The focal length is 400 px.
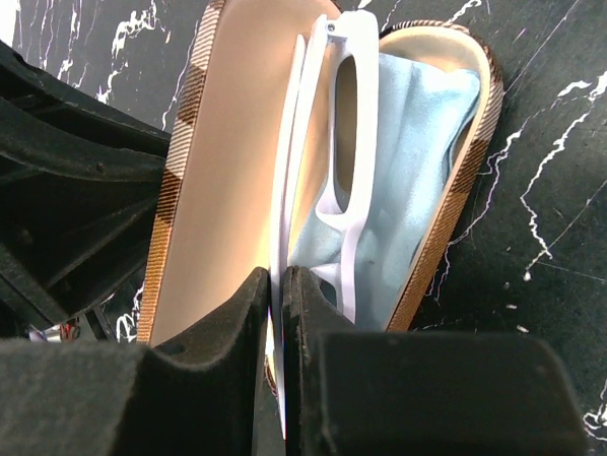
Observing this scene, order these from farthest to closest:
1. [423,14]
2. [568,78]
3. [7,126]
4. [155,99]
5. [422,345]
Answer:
[155,99], [423,14], [568,78], [7,126], [422,345]

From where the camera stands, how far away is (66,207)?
11.9 cm

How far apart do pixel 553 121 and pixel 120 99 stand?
0.29 m

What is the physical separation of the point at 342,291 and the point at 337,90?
0.07 metres

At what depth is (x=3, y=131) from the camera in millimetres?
84

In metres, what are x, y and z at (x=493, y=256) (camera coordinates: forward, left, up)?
(0.136, -0.065, -0.010)

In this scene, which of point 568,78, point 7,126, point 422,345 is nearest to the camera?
point 422,345

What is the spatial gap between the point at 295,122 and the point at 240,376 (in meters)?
0.09

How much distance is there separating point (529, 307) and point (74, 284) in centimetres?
15.3

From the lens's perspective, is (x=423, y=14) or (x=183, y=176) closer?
(x=183, y=176)

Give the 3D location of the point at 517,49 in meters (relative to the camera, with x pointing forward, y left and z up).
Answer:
(0.127, -0.068, 0.057)

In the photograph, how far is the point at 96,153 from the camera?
112 mm

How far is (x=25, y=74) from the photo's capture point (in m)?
0.11

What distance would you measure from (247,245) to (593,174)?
0.11m

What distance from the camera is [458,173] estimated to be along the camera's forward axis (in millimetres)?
119

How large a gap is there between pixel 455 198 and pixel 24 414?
0.12m

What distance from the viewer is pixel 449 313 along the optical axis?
14.7cm

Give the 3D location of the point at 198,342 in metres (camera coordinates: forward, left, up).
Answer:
(0.077, 0.020, -0.022)

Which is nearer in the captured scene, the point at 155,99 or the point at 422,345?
the point at 422,345

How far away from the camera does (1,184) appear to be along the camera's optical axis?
0.320ft

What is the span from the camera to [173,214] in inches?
4.90

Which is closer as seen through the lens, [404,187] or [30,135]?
[30,135]

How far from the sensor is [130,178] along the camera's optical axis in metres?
0.12
